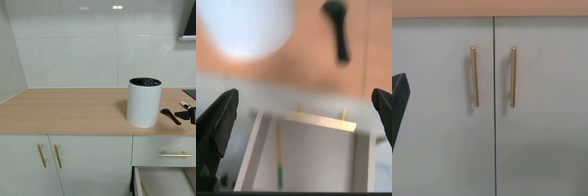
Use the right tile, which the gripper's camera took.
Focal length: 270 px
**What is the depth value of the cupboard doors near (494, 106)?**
approximately 60.5 cm

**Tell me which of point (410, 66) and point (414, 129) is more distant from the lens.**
point (414, 129)

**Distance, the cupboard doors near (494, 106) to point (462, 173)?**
approximately 26.2 cm

